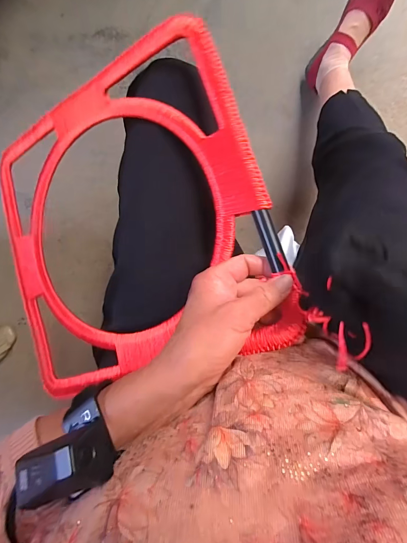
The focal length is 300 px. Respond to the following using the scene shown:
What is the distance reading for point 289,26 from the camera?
32.07 inches

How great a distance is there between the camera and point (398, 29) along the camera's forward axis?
0.766 meters

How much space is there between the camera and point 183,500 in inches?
6.37

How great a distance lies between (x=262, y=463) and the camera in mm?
179

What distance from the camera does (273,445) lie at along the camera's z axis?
0.615 ft

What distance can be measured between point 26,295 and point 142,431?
10.01 inches

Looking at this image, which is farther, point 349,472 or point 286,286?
point 286,286

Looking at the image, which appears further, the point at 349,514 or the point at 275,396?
the point at 275,396

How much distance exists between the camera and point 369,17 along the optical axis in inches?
24.87

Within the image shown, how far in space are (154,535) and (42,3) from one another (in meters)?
1.289

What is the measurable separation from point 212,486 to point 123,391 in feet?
0.310

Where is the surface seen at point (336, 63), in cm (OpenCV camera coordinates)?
(30.1, -47.1, 66.3)

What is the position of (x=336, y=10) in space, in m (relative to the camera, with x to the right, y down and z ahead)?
(0.363, -0.714, 0.797)

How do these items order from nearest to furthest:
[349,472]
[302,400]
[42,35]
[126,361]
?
[349,472] → [302,400] → [126,361] → [42,35]

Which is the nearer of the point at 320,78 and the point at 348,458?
the point at 348,458

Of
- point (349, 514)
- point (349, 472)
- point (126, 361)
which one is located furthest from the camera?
point (126, 361)

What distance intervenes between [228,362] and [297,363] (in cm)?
6.1

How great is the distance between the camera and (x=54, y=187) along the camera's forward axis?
829 mm

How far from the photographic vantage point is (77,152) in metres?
0.844

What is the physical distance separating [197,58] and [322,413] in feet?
1.065

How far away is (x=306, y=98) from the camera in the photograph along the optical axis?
0.788 meters

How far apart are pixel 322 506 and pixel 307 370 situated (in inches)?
3.69

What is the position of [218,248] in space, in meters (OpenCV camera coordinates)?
(0.015, -0.023, 0.296)
